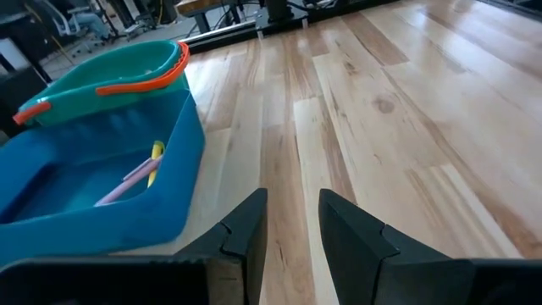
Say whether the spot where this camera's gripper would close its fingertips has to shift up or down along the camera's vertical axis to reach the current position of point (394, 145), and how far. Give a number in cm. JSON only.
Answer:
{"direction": "up", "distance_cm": 2.8}

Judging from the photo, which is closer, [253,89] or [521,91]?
[521,91]

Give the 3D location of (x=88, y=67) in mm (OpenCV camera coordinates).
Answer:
(-316, -150, 466)

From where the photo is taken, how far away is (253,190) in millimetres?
276

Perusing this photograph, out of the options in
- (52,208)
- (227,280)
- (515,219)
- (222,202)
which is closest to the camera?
(227,280)

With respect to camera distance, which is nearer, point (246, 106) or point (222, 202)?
point (222, 202)

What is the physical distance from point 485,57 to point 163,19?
6142 millimetres

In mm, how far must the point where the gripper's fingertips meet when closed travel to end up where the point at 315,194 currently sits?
146

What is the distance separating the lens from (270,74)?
1.583ft

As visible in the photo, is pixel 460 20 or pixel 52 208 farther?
pixel 460 20

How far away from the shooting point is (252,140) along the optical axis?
13.48 inches

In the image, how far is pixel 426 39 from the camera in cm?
43.7

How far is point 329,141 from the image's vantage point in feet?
0.999

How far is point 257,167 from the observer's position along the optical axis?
0.301 meters

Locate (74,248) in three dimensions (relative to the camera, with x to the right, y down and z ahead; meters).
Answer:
(-0.180, 0.086, 0.247)

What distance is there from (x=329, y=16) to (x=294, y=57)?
0.685ft

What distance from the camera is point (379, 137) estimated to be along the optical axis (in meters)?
0.288

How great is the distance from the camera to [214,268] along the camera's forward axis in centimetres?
4.3

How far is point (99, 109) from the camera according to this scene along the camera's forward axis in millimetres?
350

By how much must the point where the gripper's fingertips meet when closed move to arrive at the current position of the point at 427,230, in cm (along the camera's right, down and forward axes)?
(10.3, 3.6, 9.0)

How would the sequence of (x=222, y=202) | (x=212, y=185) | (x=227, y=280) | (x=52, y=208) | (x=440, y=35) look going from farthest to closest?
(x=440, y=35) > (x=52, y=208) > (x=212, y=185) > (x=222, y=202) > (x=227, y=280)

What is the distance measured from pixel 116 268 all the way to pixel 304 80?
1.391 ft

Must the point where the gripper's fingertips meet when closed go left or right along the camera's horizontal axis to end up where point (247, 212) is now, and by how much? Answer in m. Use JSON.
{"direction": "left", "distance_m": 0.018}

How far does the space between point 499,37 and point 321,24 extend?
34.6 cm

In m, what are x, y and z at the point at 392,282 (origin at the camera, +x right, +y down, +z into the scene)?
(0.023, 0.024, 0.052)

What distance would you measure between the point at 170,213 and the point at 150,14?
20.616 feet

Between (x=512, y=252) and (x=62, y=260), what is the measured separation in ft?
0.769
